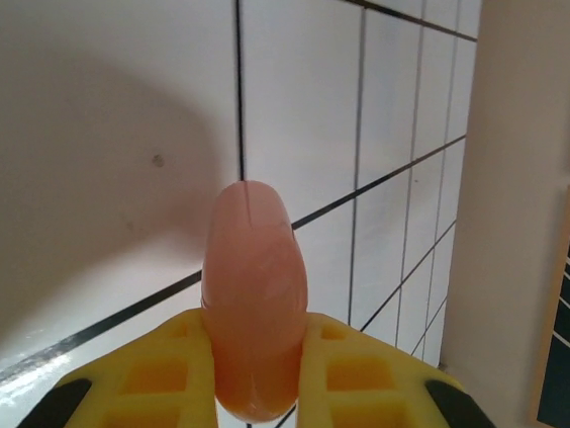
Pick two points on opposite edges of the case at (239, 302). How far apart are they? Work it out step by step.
True size: about 2.1 cm
Opposite edges: (202, 302), (307, 302)
Size in the image = 307 - 202 = 105 px
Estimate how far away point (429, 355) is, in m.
0.462
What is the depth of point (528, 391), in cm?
52.2
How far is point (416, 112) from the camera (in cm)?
29.4
